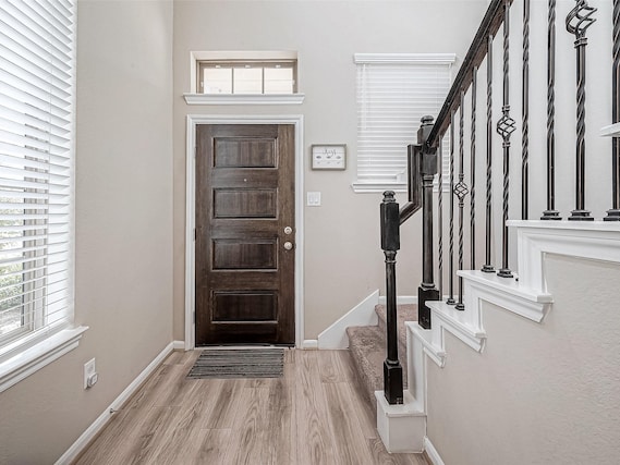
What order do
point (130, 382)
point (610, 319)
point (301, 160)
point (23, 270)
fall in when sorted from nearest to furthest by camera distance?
1. point (610, 319)
2. point (23, 270)
3. point (130, 382)
4. point (301, 160)

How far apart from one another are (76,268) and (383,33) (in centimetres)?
287

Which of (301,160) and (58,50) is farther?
(301,160)

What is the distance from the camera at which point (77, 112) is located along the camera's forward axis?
1.63m

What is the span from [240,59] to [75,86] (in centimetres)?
174

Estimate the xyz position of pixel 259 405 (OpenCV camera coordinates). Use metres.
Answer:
(-0.29, 1.01, 2.05)

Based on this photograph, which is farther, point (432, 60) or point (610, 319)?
point (432, 60)

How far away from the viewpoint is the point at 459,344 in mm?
1317

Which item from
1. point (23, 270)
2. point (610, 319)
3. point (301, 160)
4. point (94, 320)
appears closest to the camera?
point (610, 319)

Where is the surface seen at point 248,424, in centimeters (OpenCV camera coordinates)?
(-32, 102, 186)

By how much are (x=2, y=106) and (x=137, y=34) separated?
1.32 m

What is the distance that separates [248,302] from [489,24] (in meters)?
2.49

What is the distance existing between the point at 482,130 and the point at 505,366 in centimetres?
259

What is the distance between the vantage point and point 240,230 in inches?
118

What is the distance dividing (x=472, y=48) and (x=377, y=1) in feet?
7.06

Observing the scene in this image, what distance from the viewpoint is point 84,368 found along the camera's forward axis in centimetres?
166

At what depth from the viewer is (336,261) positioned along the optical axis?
299 cm

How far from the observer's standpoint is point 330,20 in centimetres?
298

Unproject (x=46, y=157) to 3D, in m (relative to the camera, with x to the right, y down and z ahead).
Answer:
(-1.10, -0.31, 1.45)

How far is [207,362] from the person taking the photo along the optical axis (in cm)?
268

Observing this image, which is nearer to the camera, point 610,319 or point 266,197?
point 610,319

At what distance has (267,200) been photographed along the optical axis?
2.98 meters

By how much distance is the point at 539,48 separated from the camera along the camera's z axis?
2.60 m
